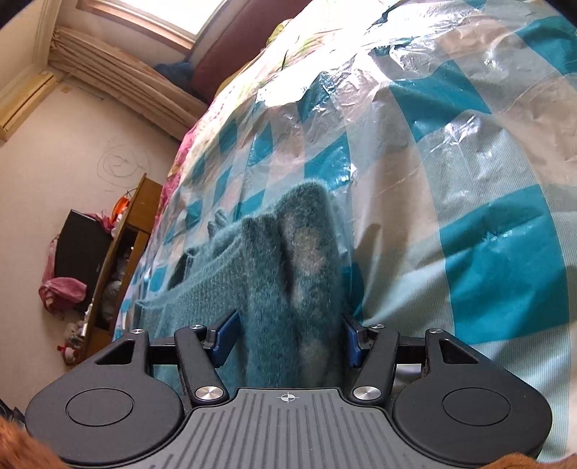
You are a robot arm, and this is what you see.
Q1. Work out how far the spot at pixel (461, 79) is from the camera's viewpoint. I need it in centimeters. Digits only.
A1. 10.5

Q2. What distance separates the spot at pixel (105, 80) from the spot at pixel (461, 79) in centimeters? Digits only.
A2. 280.4

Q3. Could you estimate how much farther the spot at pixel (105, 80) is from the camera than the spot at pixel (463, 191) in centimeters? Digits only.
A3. 158.0

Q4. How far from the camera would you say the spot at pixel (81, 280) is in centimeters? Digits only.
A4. 137.2

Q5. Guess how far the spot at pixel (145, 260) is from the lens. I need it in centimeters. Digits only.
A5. 79.3

